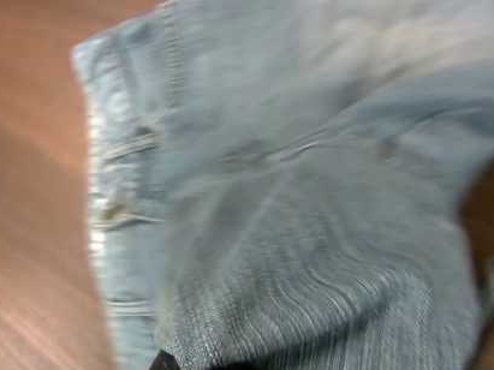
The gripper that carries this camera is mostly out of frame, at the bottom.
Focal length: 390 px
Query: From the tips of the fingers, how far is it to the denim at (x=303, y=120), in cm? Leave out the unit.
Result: 20.8
